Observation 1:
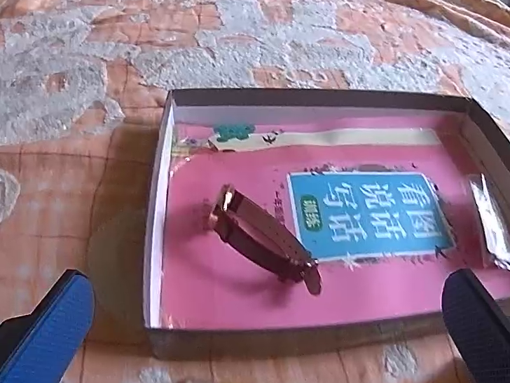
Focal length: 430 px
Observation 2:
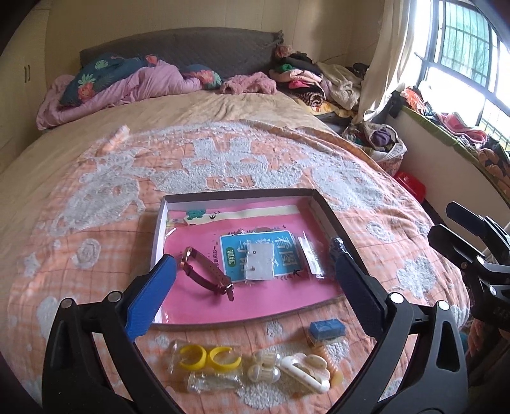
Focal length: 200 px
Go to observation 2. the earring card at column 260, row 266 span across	42 mm
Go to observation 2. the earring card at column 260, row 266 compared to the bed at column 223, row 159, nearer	the earring card
